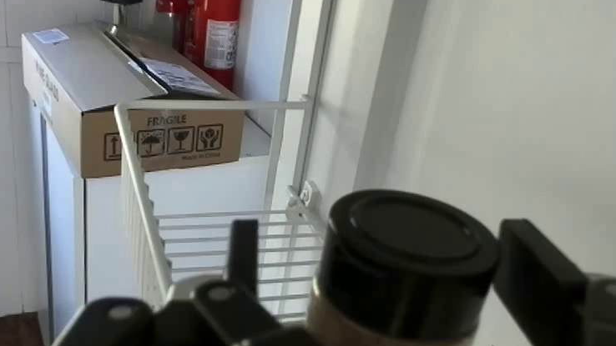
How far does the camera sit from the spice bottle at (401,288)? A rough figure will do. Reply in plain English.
I'd say 128 millimeters.
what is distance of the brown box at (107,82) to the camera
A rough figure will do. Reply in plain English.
The brown box at (107,82) sits about 899 millimeters away.
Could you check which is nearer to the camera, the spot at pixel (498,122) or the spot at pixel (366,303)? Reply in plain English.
The spot at pixel (366,303) is the nearer one.
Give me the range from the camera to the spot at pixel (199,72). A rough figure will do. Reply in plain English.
Roughly 983 millimeters from the viewpoint.
